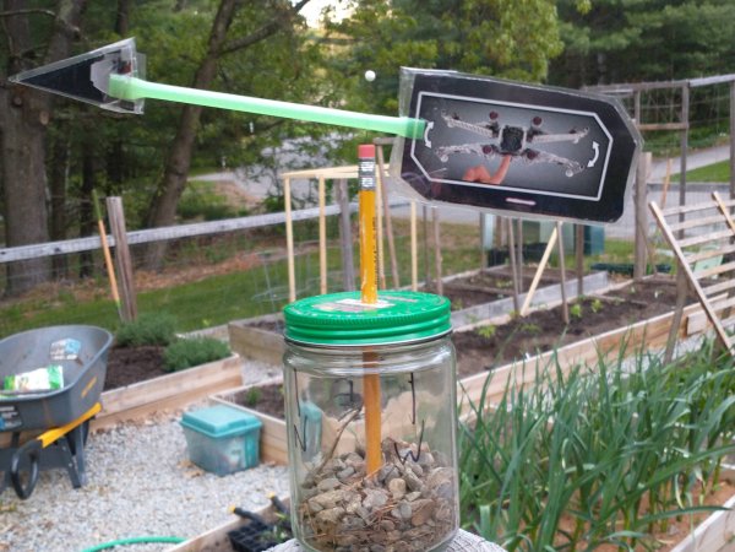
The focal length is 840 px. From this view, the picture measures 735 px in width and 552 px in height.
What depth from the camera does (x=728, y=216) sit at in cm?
564

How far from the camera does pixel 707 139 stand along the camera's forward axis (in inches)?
888

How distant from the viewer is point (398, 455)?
4.44 ft

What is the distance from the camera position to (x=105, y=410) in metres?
5.28

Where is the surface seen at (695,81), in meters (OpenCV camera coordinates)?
(3.29, -1.95, 8.42)

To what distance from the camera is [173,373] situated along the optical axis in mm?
5633

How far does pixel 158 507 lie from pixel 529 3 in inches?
316

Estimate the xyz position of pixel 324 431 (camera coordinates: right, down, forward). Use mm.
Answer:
(-73, 260, 1410)

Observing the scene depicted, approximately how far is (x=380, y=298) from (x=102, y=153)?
493 inches

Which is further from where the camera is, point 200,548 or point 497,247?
point 497,247

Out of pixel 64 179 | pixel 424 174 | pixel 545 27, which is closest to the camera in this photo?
pixel 424 174

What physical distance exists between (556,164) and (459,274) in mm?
8131

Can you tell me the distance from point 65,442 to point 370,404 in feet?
11.9

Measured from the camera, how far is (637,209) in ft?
26.5

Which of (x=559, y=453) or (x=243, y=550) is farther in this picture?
(x=243, y=550)

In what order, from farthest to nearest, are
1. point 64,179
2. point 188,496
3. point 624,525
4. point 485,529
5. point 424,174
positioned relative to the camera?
1. point 64,179
2. point 188,496
3. point 624,525
4. point 485,529
5. point 424,174

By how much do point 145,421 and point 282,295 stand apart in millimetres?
3257

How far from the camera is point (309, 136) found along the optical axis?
1415 centimetres

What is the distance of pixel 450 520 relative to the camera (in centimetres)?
138

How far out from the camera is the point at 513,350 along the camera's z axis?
6.39 metres

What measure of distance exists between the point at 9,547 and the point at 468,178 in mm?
3597

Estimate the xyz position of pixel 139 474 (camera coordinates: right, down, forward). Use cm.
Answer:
(-128, 111, 472)

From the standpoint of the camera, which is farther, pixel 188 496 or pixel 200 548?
pixel 188 496
